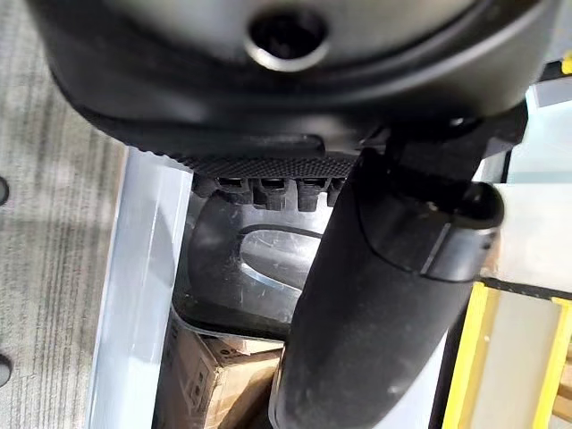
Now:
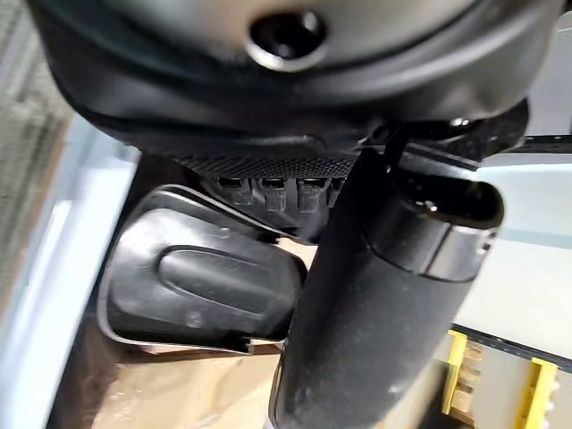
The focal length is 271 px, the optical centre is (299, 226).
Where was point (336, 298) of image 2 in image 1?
on the gripper
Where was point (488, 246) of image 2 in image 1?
on the gripper
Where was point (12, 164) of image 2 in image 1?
[91, 178]
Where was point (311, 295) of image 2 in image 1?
on the gripper
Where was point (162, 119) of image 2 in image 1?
on the gripper
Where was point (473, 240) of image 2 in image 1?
on the gripper
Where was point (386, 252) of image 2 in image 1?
on the gripper
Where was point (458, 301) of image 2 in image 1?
on the gripper
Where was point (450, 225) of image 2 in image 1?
on the gripper
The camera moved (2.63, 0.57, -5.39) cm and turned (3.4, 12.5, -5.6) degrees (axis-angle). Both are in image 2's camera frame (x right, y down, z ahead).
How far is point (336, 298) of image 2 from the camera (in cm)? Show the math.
In image 1: it moves with the camera, so can't triangulate
Depth: about 6.3 cm
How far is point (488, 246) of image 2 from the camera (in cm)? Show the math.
In image 1: it moves with the camera, so can't triangulate
Depth: about 5.4 cm
